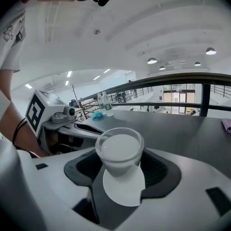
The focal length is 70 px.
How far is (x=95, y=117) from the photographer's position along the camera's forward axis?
29.57 inches

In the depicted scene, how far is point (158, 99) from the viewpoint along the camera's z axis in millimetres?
6148

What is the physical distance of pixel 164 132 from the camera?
27.5 centimetres

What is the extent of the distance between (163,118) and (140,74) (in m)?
6.366

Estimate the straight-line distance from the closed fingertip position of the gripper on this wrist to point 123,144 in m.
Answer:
0.038

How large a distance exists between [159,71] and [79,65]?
6.746 meters

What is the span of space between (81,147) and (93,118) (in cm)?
66.1

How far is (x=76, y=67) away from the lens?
2332mm

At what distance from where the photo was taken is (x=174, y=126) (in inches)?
10.87

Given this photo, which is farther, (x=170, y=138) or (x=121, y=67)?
(x=121, y=67)

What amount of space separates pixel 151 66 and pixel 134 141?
7.619 metres

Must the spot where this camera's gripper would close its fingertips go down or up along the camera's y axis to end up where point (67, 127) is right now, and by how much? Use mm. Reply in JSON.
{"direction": "up", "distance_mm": 25}

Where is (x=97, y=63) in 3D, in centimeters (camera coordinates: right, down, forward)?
(-92.7, -252.8, 278.9)

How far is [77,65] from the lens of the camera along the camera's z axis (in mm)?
2306

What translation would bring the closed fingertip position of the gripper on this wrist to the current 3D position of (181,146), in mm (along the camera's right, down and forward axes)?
(240, 65, 68)

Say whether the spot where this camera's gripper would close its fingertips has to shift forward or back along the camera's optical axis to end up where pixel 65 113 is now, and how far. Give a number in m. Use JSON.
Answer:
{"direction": "forward", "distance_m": 0.047}

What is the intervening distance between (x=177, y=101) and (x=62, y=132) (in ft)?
27.267

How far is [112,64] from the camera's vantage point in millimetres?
3375

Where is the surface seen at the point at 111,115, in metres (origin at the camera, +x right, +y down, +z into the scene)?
(-0.038, 0.002, 0.675)

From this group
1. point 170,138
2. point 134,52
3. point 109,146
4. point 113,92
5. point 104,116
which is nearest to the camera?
point 109,146

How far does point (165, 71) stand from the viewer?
4.652 m

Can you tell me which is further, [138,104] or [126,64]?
[126,64]

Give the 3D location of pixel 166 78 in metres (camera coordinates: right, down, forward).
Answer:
(0.390, -0.286, 0.404)

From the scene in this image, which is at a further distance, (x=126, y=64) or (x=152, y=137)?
(x=126, y=64)

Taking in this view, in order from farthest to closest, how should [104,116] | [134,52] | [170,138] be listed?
[134,52] > [104,116] > [170,138]

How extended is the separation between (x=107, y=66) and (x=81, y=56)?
58.34 inches

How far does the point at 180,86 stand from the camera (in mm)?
4582
